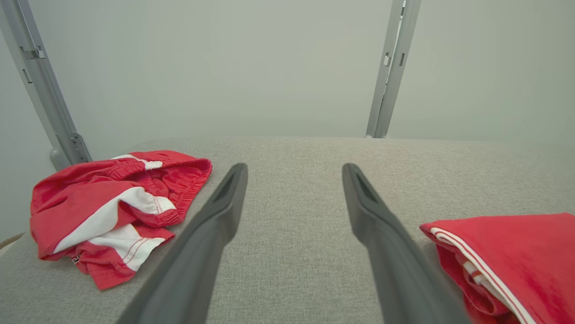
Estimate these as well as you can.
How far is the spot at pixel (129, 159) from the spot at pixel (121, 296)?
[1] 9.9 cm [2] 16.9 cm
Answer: [2] 16.9 cm
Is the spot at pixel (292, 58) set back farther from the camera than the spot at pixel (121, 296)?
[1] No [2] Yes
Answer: [2] Yes
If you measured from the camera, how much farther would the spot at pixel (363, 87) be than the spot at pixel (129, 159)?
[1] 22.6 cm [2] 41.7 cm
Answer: [2] 41.7 cm
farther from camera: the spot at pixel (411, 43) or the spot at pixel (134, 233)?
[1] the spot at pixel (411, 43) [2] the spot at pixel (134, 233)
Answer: [1] the spot at pixel (411, 43)
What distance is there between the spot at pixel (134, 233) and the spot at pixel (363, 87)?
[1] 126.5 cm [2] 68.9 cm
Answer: [2] 68.9 cm
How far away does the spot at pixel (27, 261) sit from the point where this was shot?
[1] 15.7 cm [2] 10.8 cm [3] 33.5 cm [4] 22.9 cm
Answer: [4] 22.9 cm
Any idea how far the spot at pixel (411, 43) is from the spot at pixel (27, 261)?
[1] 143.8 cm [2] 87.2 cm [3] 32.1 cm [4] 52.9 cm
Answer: [2] 87.2 cm
